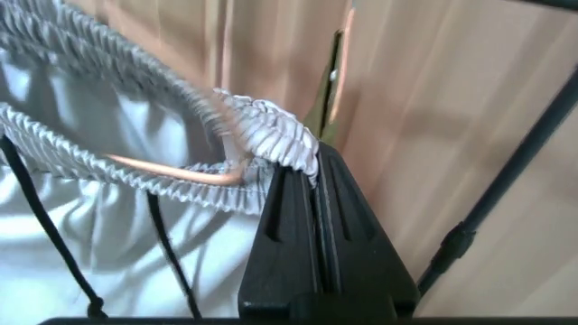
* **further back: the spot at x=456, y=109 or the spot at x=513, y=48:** The spot at x=456, y=109.
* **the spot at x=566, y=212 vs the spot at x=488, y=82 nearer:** The spot at x=488, y=82.
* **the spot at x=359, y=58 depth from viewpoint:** 596 mm.
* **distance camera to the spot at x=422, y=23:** 521 mm.
